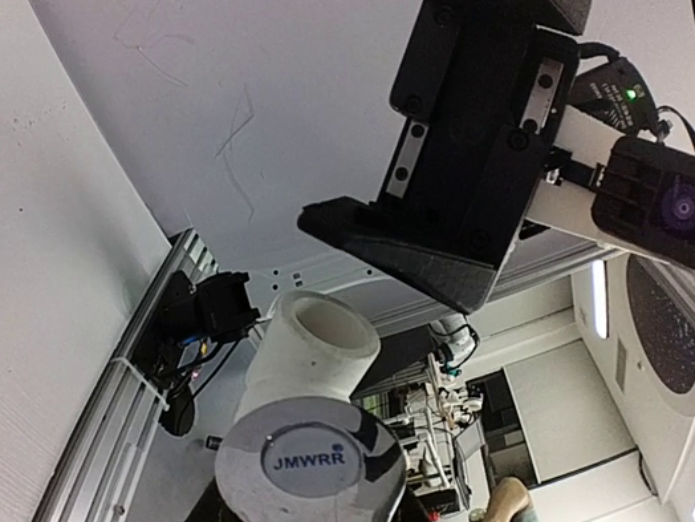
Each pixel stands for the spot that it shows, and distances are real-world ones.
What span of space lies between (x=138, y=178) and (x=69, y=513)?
50.4cm

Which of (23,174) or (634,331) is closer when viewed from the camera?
(23,174)

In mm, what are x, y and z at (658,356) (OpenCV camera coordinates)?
(2346, 724, 2811)

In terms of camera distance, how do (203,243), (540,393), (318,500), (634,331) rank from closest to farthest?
(318,500) < (203,243) < (634,331) < (540,393)

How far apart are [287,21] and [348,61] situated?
10.3cm

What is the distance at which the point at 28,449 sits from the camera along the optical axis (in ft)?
1.080

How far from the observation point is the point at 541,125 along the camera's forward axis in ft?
0.514

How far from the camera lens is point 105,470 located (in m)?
0.400

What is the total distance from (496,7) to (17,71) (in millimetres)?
585

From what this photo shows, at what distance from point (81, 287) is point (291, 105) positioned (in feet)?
1.255

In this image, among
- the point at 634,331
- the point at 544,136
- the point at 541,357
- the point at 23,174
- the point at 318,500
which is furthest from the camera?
the point at 541,357

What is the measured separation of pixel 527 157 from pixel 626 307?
4.250 m

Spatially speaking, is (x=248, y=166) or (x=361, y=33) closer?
(x=361, y=33)

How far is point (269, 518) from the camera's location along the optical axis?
6.3 centimetres

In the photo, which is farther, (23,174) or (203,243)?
(203,243)

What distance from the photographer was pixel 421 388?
297.4 centimetres

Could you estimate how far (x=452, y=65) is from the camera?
0.166m

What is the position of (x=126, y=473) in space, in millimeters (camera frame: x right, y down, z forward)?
(-243, 242, 428)

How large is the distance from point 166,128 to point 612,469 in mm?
5351

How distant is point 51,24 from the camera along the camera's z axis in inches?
20.04

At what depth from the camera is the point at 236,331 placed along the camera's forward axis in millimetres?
553

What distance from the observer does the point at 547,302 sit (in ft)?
18.431

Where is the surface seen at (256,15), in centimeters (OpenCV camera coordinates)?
(-12.1, -33.9, 55.3)
